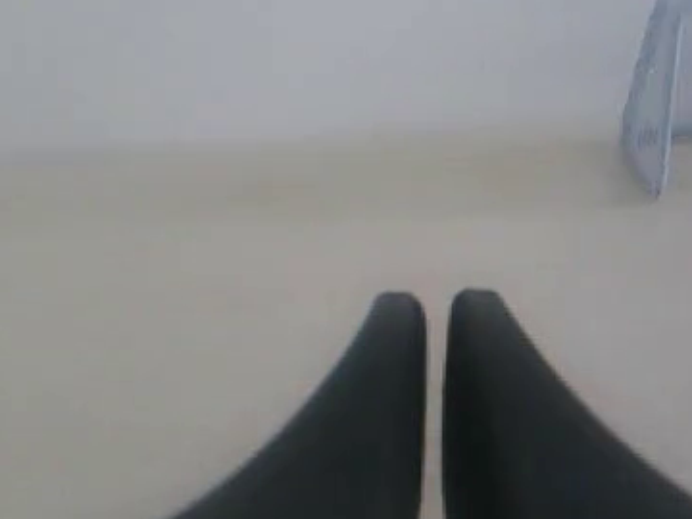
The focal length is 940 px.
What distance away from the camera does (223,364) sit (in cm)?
49.7

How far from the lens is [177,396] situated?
479mm

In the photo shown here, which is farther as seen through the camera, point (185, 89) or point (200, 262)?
point (185, 89)

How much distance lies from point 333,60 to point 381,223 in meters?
0.144

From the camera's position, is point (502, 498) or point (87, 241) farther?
point (87, 241)

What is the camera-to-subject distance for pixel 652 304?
504 mm

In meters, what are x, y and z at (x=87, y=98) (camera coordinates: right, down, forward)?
(-0.185, -0.116, 0.696)

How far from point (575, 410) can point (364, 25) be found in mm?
598

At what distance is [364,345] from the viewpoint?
10.2cm

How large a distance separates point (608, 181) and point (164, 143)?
32.7cm

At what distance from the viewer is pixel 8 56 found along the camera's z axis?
0.675 metres

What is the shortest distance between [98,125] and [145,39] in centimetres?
8.1

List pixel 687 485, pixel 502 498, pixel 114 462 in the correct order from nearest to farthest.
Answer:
pixel 502 498 → pixel 687 485 → pixel 114 462

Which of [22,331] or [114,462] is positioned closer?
[114,462]

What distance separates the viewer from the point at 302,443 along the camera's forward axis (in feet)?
0.268

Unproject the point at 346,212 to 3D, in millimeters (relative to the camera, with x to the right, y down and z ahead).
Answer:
(1, -31, 621)

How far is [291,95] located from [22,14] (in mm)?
187

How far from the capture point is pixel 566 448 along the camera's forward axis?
0.261 feet

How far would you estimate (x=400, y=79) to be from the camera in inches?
26.99

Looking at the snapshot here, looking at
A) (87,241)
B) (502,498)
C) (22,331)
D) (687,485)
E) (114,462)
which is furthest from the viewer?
(87,241)

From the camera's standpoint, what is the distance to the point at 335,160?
69.0 centimetres

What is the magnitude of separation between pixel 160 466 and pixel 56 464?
0.047m

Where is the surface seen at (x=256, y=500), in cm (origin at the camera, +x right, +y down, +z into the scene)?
(-0.6, 1.7, 7.2)
